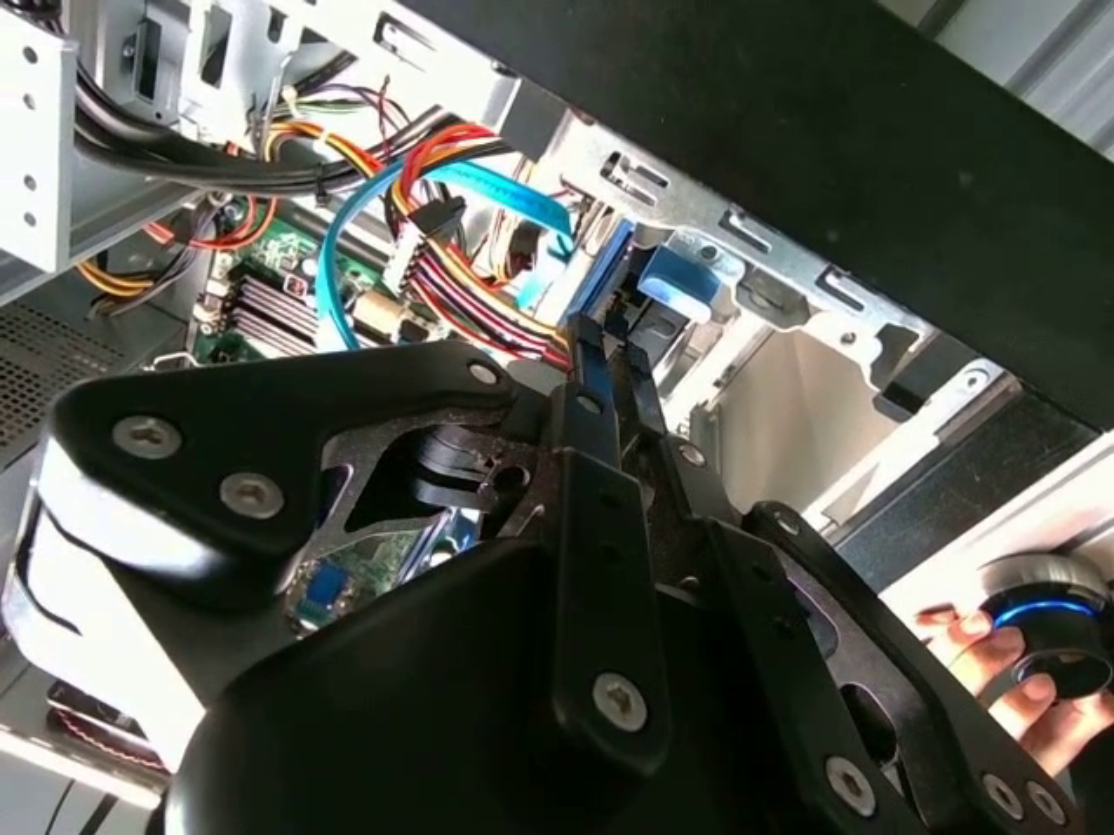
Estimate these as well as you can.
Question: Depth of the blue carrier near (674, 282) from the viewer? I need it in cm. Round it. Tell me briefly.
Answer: The depth of the blue carrier near (674, 282) is 15 centimetres.

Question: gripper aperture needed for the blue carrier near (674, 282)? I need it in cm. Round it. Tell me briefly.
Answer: In reality, the blue carrier near (674, 282) is 1 centimetre wide.

